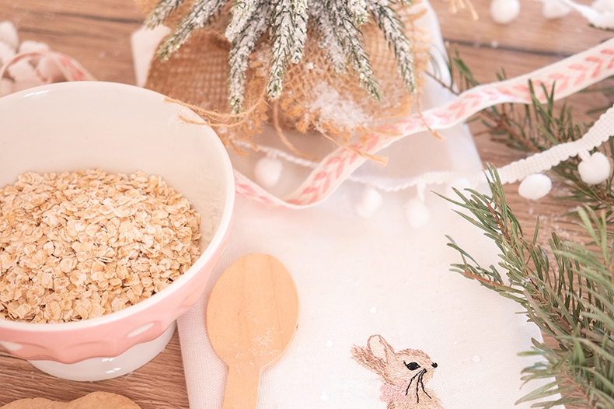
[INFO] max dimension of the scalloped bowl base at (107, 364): 7.0 cm
